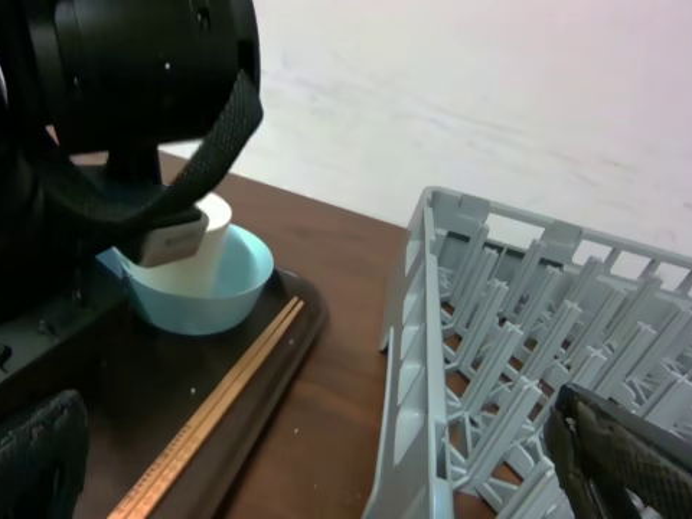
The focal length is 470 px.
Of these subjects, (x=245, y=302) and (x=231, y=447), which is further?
(x=245, y=302)

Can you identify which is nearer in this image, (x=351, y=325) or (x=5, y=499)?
(x=5, y=499)

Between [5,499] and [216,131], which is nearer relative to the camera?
[5,499]

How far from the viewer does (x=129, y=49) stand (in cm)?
11.6

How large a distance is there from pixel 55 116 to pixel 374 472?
0.257m

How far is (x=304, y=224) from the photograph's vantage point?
1.835ft

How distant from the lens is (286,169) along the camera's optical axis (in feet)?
2.056

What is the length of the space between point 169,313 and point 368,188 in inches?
14.02

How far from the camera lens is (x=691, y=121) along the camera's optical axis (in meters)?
0.518

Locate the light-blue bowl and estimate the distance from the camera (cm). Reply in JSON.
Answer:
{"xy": [214, 281], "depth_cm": 34.3}

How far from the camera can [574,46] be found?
509mm

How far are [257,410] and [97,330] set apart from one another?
14.8 centimetres

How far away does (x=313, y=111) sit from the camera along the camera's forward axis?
1.925 ft

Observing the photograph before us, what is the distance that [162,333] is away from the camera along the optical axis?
335 millimetres

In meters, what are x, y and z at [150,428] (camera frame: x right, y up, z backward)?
(-0.115, -0.100, -0.267)

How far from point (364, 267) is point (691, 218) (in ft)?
1.239

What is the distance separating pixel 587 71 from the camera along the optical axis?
1.690 feet

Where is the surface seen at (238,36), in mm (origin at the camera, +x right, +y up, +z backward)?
(-30, 63, -130)
